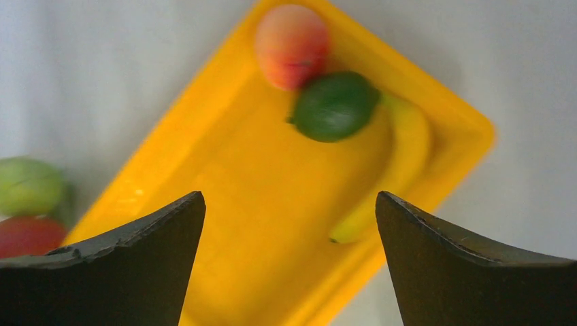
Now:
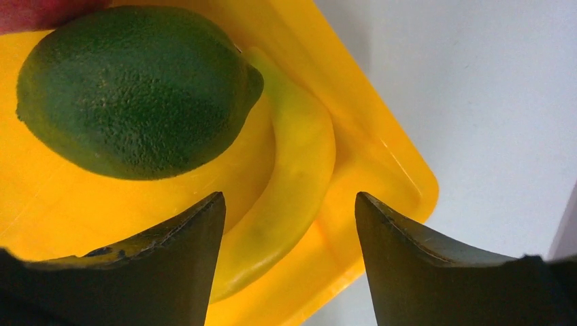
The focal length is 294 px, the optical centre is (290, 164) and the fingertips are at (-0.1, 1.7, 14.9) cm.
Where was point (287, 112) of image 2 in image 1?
[398, 118]
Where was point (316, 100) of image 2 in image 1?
[414, 108]
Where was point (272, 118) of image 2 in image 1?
[390, 123]
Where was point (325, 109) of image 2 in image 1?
[420, 111]
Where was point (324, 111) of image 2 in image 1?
[419, 112]
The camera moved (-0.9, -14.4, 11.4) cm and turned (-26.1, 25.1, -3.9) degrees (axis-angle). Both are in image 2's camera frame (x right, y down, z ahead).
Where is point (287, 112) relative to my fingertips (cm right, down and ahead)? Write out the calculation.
In image 1: (398, 118)
Lens distortion: small
With the camera's turn undone = (398, 118) rotated by (26.1, -25.1, 3.9) degrees = (278, -30)
Parallax in y = -30 − 112 = -142 px
Pixels from centre = -30 − 164 = -194 px
Depth = (focal length × move down − pixels from centre × move ahead) ÷ parallax = (294 × (-14.4) − (-194) × 11.4) ÷ (-142) = (-4233.6 − (-2211.6)) ÷ (-142) = -2022 ÷ (-142) = 14.2 cm
Right of the camera = (x − centre x) × depth ÷ focal length = (287 − 290) × 14.2 ÷ 294 = -0.1 cm
Down from the camera = (y − centre y) × depth ÷ focal length = (112 − 164) × 14.2 ÷ 294 = -2.5 cm
From the fingertips = (right, down, depth) − fingertips = (-0.1, -2.5, 14.2) − (-0.1, 1.7, 14.9) = (0.0, -4.2, -0.7) cm
Between the fingers? no
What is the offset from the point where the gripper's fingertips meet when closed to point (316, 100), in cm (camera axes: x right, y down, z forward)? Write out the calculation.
In image 1: (414, 108)
Lens distortion: small
With the camera's turn undone = (414, 108) rotated by (26.1, -25.1, 3.9) degrees = (296, -38)
Parallax in y = -38 − 100 = -138 px
Pixels from centre = -38 − 164 = -202 px
Depth = (focal length × move down − pixels from centre × move ahead) ÷ parallax = (294 × (-14.4) − (-202) × 11.4) ÷ (-138) = (-4233.6 − (-2302.8)) ÷ (-138) = -1930.8 ÷ (-138) = 14.0 cm
Right of the camera = (x − centre x) × depth ÷ focal length = (316 − 290) × 14.0 ÷ 294 = 1.2 cm
Down from the camera = (y − centre y) × depth ÷ focal length = (100 − 164) × 14.0 ÷ 294 = -3.0 cm
From the fingertips = (right, down, depth) − fingertips = (1.2, -3.0, 14.0) − (-0.1, 1.7, 14.9) = (1.3, -4.7, -0.9) cm
Between the fingers? no
